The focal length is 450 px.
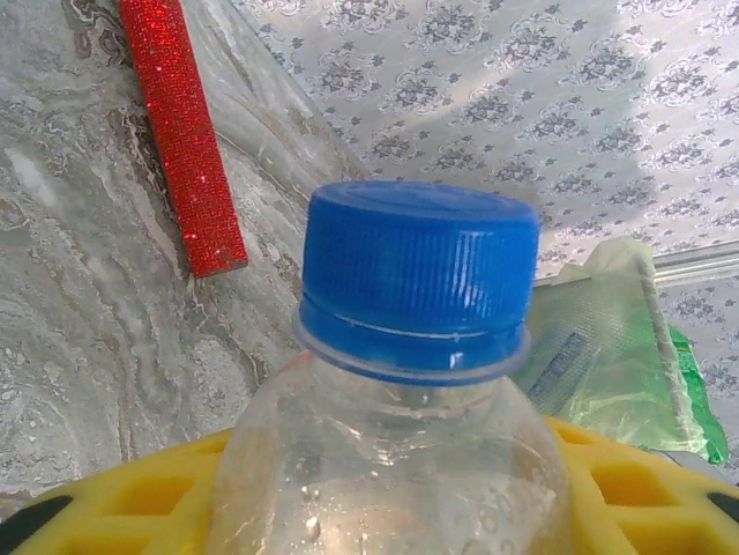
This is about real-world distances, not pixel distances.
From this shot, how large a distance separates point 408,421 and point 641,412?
36.1cm

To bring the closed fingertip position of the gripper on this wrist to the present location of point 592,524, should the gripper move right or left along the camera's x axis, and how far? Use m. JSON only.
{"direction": "right", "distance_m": 0.026}

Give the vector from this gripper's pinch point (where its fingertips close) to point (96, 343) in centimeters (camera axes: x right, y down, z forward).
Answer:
(-15.8, 0.2, 16.0)

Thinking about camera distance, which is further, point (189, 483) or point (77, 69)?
point (77, 69)

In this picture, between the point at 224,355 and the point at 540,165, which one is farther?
the point at 540,165

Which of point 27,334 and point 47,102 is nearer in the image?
point 27,334

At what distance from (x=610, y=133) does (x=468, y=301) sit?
586 mm

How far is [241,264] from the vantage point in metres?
0.314

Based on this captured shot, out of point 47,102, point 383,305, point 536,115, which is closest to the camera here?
point 383,305

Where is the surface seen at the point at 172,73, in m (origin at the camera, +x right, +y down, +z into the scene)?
(-0.132, -0.134, 0.293)

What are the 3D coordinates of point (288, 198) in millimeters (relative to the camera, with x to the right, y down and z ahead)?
(-83, -76, 433)

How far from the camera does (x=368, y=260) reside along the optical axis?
65 mm

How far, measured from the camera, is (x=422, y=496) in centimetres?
6.4

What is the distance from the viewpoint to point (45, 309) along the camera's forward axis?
23.3 cm

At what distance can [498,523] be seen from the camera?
63 mm

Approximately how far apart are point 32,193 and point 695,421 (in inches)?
18.13

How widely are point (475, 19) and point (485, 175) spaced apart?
22.2 centimetres

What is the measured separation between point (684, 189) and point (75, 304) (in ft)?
2.351

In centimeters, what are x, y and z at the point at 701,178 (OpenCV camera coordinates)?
(44.0, -13.4, 60.4)

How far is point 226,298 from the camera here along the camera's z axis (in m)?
0.343

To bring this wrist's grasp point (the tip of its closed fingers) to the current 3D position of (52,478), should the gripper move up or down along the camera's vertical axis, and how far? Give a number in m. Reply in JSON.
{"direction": "down", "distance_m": 0.064}

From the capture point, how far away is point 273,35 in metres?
0.469

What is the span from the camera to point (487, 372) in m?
0.070

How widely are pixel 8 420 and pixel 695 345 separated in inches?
32.76

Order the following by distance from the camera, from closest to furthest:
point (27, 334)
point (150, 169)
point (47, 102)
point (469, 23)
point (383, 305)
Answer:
point (383, 305) → point (27, 334) → point (47, 102) → point (150, 169) → point (469, 23)

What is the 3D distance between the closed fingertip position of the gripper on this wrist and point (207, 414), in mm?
250

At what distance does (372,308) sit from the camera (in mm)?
66
